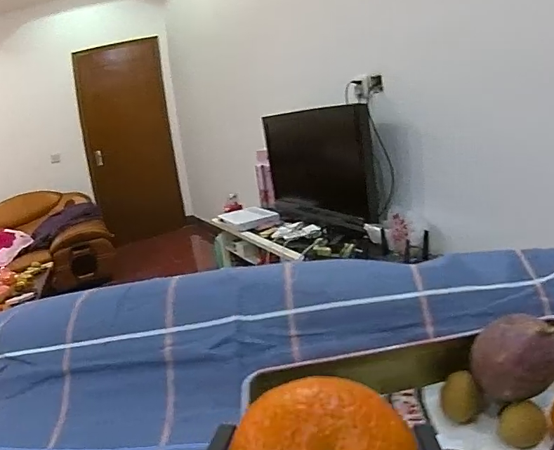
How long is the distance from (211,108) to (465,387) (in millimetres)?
3337

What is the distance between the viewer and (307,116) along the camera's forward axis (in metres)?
1.774

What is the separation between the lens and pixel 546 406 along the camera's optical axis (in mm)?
203

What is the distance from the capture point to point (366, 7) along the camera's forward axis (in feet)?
5.030

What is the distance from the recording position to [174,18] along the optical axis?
381.4 cm

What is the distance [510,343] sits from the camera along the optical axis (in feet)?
0.603

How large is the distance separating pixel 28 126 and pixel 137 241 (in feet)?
5.504

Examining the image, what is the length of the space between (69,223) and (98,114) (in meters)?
1.299

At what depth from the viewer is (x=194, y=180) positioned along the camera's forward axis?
4.178m

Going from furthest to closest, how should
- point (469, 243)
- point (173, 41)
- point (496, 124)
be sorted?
point (173, 41) → point (469, 243) → point (496, 124)

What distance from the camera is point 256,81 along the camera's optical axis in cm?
252.4

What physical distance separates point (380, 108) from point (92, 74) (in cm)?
338.2

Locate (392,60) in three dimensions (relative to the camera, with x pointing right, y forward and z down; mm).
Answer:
(399, 1476, -628)

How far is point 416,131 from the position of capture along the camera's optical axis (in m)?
1.447

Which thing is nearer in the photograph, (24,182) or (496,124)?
(496,124)

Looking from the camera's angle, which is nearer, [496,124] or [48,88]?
[496,124]

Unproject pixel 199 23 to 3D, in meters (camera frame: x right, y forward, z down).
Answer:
(-0.647, 3.216, -1.671)

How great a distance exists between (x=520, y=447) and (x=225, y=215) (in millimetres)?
2201

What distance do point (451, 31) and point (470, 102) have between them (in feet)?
0.812

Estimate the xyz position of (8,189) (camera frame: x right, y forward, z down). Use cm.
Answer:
(-258.7, 360.4, -49.6)

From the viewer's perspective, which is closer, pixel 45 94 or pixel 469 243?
pixel 469 243

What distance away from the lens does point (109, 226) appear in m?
4.127

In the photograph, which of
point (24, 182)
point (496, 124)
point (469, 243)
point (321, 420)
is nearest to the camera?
point (321, 420)
